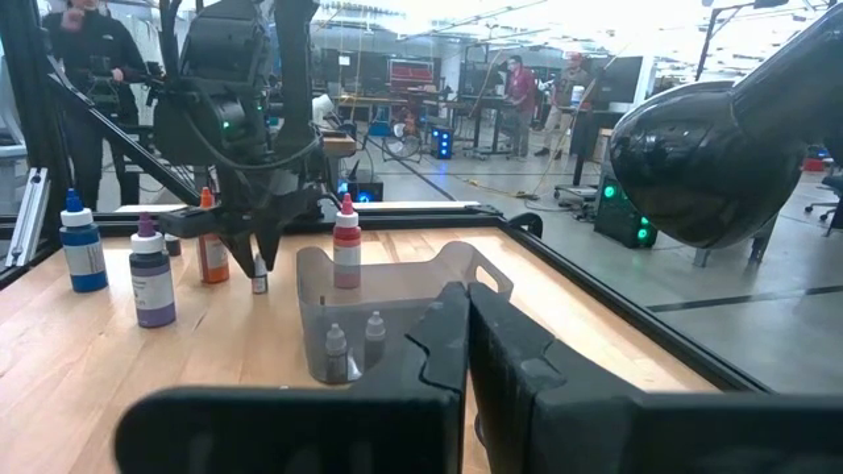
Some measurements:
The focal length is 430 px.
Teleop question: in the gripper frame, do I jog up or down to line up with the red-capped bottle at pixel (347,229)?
Move down.

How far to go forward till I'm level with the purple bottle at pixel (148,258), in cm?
That'd be 30.0 centimeters.

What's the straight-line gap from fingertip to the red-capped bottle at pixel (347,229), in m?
About 0.369 meters straight-line.

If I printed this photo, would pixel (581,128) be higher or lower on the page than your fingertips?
In the photo, pixel (581,128) appears higher than the fingertips.

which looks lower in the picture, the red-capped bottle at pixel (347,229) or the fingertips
The fingertips are lower in the picture.

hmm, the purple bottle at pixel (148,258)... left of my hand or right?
My answer: left.

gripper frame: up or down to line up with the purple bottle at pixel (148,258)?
It's down.

